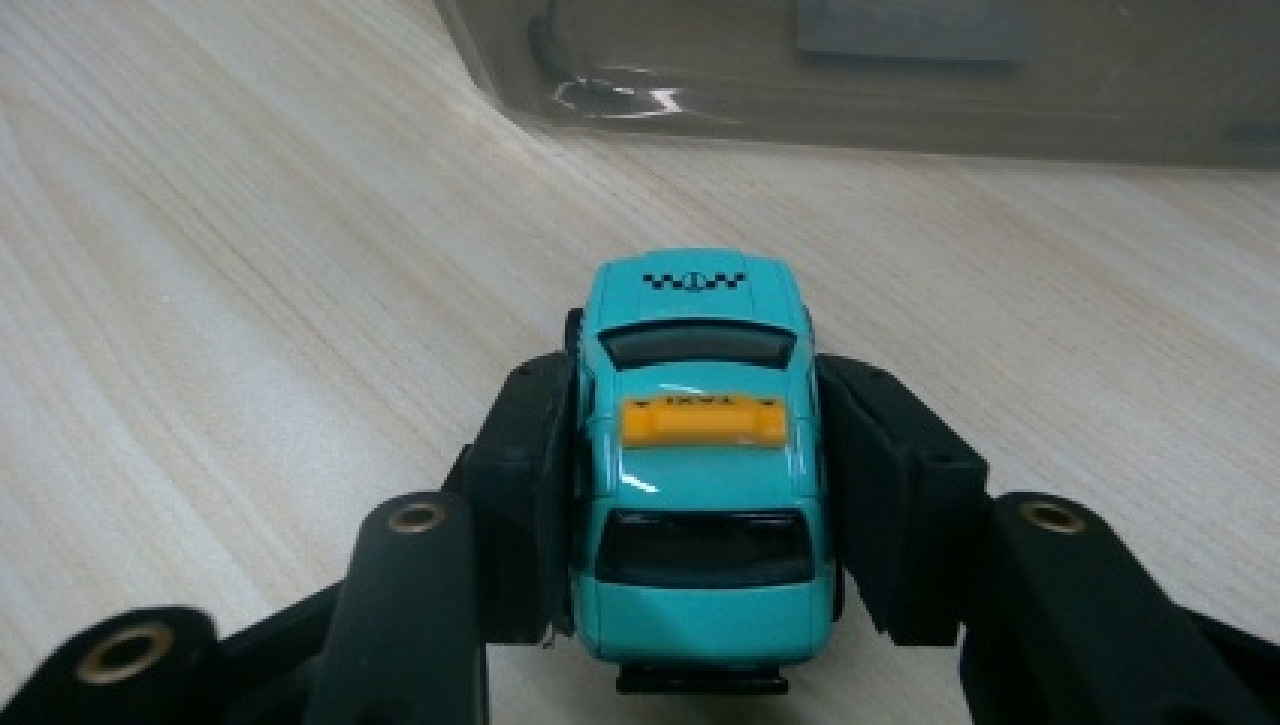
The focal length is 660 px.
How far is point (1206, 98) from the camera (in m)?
0.139
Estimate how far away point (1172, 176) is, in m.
0.133
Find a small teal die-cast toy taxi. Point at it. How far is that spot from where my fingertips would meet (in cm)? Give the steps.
Where the fingertips would meet: at (690, 400), depth ≈ 11.2 cm
Small teal die-cast toy taxi: at (704, 575), depth ≈ 7.4 cm
Forward = object depth - fingertip depth = 7.4 - 11.2 = -3.8 cm
Right of the fingertips ≈ -0.1 cm
Down from the fingertips ≈ 1.8 cm
Total distance = sqrt(forward^2 + right^2 + down^2) = sqrt((-3.8)^2 + (-0.1)^2 + 1.8^2) = 4.2 cm
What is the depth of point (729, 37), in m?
0.150
